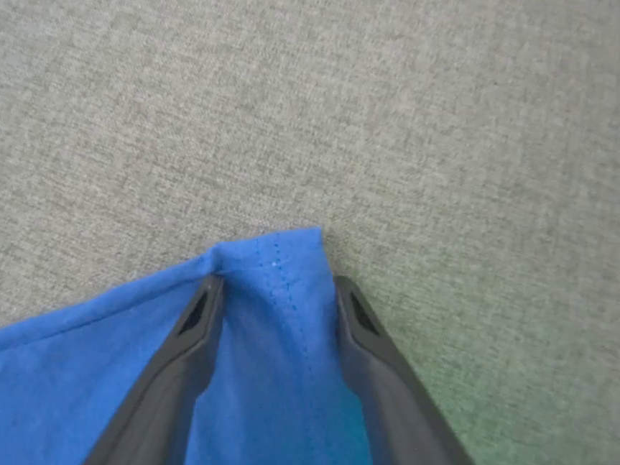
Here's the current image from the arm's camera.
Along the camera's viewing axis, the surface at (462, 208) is 119 millimetres out.
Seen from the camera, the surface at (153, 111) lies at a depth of 126 millimetres.
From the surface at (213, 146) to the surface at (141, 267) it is 48 millimetres.
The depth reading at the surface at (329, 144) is 124 millimetres.
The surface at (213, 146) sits 124 millimetres from the camera.
